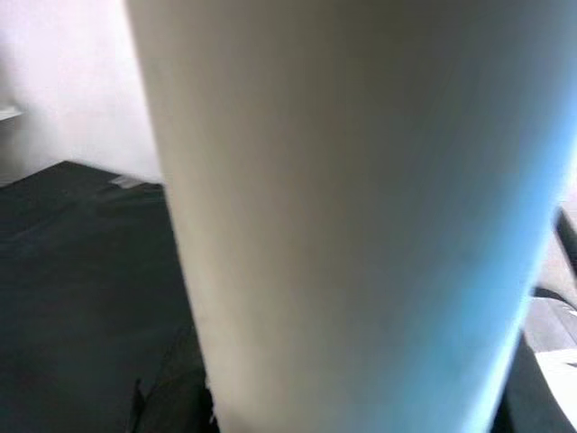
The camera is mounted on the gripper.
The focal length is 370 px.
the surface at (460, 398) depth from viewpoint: 63 millimeters.
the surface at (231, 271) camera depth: 56 millimeters.
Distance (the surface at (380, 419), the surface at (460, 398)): 14 millimeters.
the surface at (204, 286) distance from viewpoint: 61 millimeters.
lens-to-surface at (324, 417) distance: 64 millimeters.
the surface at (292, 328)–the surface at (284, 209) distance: 20 millimeters.
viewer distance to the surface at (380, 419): 64 millimeters.
